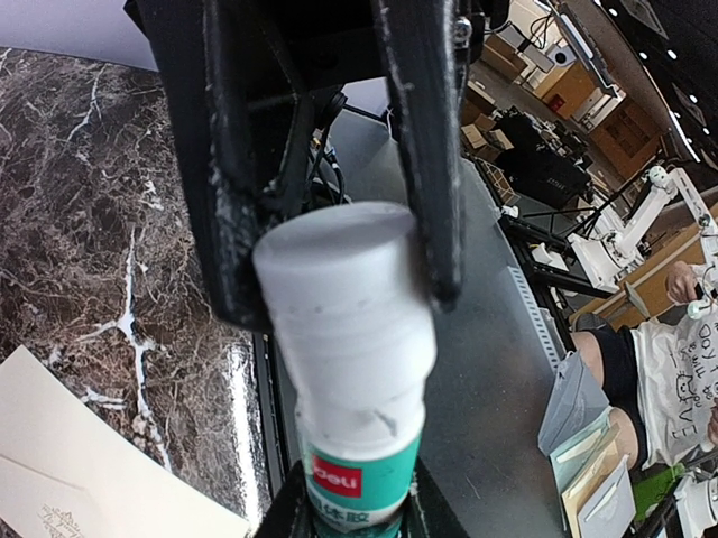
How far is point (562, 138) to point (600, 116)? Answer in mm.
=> 1935 millimeters
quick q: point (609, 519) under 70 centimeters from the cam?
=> yes
